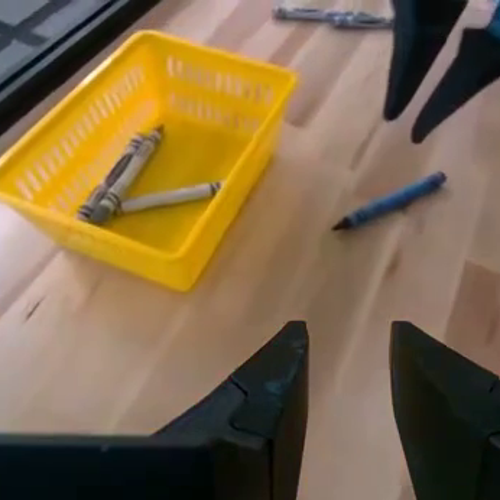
Question: Under 9 cm from my fingertips to the grey crayon near 200,192?
Answer: nope

Question: Suppose you drive the end effector forward by 30 cm. Would you still come up short of the blue crayon near 396,201?
Answer: nope

Question: The blue crayon near 396,201 is on the left or the right of the end effector?
Answer: right

